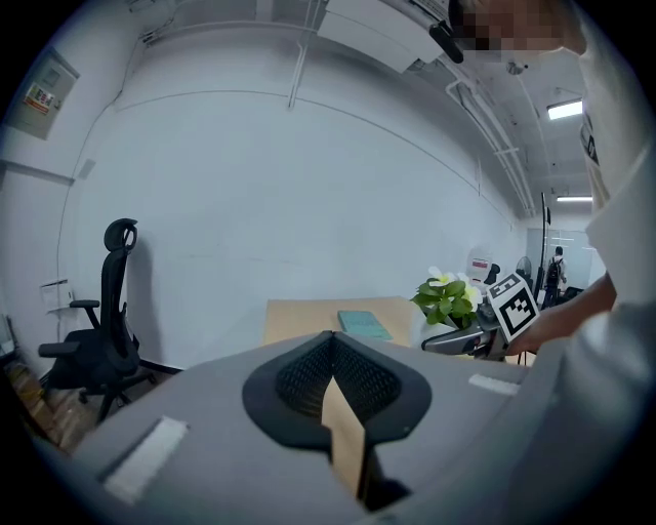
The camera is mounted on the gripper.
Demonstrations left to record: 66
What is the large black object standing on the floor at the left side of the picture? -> It is a black office chair with a headrest and armrests.
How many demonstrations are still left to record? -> There are 66 demonstrations left to record.
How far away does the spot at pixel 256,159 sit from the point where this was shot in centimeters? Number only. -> 76.4
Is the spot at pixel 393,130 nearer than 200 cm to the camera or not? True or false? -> true
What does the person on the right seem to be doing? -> The person seems to be holding or operating a device with a black-and-white marker on it, perhaps to demonstrate a handling task.
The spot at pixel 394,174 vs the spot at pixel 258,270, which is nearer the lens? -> spot at pixel 258,270
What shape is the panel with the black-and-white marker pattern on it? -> The panel is roughly square.
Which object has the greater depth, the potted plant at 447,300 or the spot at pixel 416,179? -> spot at pixel 416,179
